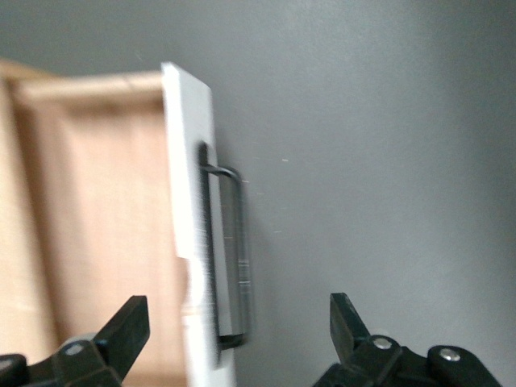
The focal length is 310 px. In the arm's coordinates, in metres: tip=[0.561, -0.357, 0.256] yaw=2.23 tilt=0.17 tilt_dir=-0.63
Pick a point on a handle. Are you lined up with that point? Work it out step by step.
Handle: at (226, 342)
Going straight down, the gripper lands at: (285, 215)
Error right in the image ≈ -0.044 m
Error up in the image ≈ -0.094 m
Image right, in the arm's axes = (cos(yaw), sin(yaw)) = (cos(2.23), sin(2.23)) = (-0.612, 0.790)
Image up, in the arm's axes = (-sin(yaw), cos(yaw)) = (-0.790, -0.612)
Move = error right · image right + error up · image up = -0.044 · (-0.612, 0.790) + (-0.094) · (-0.790, -0.612) = (0.101, 0.023) m
New position = tip + move = (0.561, -0.357) + (0.101, 0.023) = (0.662, -0.334) m
Length of the move = √(0.101² + 0.023²) = 0.104 m
Lined up (within 0.02 m)? 0.104 ≥ 0.02, so no
